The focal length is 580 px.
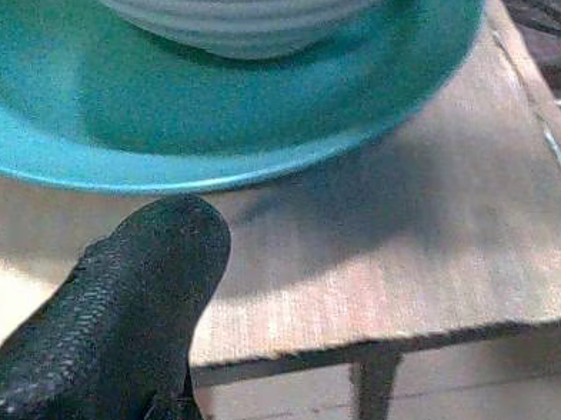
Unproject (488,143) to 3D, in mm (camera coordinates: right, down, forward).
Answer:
(70, -22, 189)

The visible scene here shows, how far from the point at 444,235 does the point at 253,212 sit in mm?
59

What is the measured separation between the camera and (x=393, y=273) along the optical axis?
0.168m

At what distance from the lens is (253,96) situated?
20.1 centimetres

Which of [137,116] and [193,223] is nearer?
[193,223]

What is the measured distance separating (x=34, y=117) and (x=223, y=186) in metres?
0.075

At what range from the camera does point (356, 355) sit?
0.165 m

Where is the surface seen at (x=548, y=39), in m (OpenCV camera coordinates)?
(0.282, -0.180, 0.574)

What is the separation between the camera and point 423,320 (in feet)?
0.524

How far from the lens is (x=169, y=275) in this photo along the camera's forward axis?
0.081 m

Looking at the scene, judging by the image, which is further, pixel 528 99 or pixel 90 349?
pixel 528 99

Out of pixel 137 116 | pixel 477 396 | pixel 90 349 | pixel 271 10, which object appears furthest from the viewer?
pixel 477 396

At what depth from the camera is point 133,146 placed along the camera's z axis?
0.617 ft

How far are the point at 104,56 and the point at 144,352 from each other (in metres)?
0.166

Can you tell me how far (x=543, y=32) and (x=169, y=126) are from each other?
0.522 m

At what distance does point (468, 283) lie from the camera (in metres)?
0.163

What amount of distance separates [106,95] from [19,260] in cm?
6.1

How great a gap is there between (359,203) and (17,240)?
0.336ft

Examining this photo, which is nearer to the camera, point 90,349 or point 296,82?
point 90,349

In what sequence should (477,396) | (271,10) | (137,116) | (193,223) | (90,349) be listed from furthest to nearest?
(477,396)
(137,116)
(271,10)
(193,223)
(90,349)

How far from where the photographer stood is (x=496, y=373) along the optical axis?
0.787 m

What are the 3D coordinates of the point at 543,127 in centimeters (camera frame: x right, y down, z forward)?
(9.1, -2.8, 19.1)

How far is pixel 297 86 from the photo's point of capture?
0.201m
